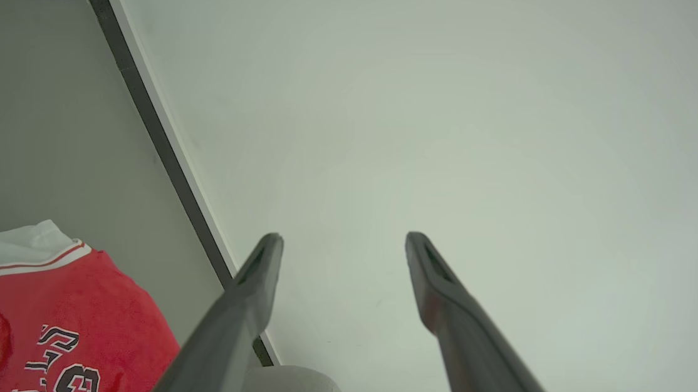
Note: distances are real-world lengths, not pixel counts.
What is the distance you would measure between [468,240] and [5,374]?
0.82 m

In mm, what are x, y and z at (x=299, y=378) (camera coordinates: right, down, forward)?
(-114, 425, 671)

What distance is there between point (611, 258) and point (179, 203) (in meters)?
1.12

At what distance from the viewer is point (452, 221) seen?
0.76 meters

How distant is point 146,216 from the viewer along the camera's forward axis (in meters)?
0.65

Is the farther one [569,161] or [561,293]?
[561,293]

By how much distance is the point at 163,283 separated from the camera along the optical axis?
2.129 ft

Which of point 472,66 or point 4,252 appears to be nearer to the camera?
point 4,252

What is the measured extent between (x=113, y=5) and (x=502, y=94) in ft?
2.66

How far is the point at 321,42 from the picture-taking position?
62.5 cm

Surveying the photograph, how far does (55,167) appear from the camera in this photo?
472 mm

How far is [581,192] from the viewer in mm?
717

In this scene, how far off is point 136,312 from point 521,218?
0.81 metres

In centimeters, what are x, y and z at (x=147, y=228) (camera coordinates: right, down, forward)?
(-44.2, 7.0, 64.1)

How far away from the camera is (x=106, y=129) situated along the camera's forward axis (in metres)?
0.59

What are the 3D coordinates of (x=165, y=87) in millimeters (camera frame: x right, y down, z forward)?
(-407, -241, 667)

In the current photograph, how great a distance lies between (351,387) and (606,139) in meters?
1.02

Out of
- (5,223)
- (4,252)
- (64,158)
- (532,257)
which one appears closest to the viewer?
(4,252)

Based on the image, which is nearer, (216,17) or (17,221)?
(17,221)

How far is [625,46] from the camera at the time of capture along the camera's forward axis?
59.8cm

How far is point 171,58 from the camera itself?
64.4 cm

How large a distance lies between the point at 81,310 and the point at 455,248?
75.2cm

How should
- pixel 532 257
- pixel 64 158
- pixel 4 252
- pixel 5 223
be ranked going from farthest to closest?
pixel 532 257, pixel 64 158, pixel 5 223, pixel 4 252
